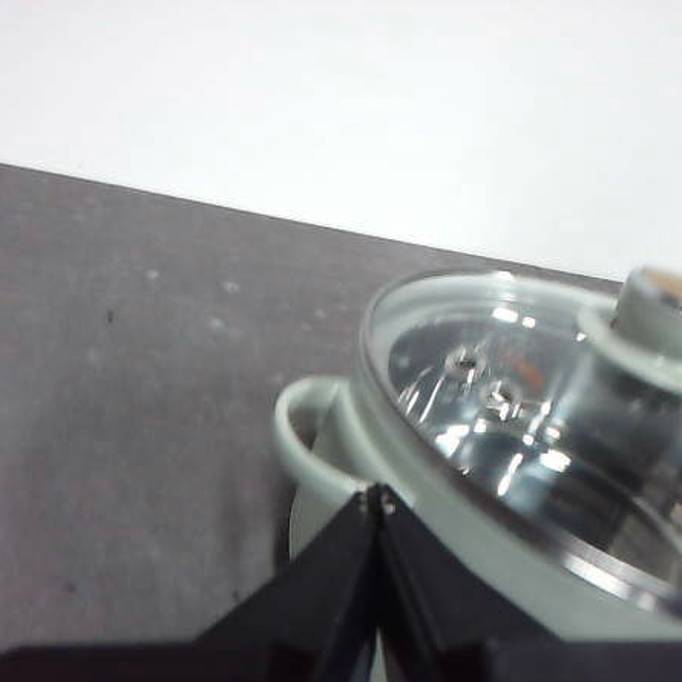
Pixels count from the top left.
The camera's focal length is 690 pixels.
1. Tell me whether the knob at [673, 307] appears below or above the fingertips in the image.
Above
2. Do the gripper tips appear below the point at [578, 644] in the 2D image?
No
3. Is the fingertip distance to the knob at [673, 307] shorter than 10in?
Yes
